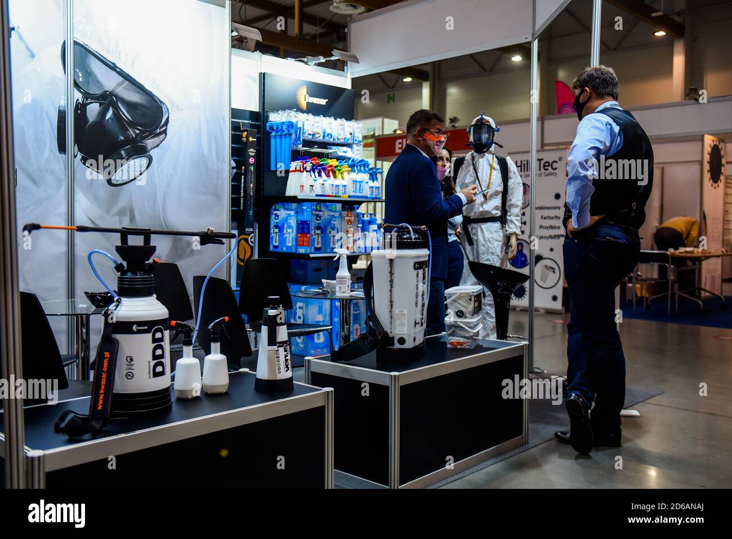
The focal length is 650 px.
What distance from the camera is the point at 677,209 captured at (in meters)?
10.8

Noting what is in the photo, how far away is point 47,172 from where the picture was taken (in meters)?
4.03

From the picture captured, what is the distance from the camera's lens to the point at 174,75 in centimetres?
462

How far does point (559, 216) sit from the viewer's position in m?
8.25

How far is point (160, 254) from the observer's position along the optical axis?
183 inches

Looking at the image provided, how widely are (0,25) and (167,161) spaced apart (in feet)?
11.2

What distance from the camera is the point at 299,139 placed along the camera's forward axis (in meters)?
5.36

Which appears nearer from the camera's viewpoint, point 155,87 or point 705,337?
point 155,87

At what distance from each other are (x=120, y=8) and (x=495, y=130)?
2.70 m

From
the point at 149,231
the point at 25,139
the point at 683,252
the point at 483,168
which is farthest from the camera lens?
the point at 683,252

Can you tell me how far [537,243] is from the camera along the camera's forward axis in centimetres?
866

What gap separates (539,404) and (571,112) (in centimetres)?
750

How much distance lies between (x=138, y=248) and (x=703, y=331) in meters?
7.11

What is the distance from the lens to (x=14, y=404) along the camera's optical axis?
4.40ft

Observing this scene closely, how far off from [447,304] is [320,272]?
8.48ft

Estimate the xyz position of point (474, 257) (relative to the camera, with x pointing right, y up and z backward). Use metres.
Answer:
(0.82, 0.09, -4.92)

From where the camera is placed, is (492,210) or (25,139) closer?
(25,139)

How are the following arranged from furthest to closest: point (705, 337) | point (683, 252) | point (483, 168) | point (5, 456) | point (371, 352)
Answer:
point (683, 252)
point (705, 337)
point (483, 168)
point (371, 352)
point (5, 456)

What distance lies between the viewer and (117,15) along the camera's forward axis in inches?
169

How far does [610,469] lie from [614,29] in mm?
12952

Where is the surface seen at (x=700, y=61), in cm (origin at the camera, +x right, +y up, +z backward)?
(641, 399, -1250)

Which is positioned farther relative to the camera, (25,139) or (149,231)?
(25,139)

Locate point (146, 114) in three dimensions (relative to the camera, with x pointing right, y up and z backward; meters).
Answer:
(-1.51, 1.07, -4.51)
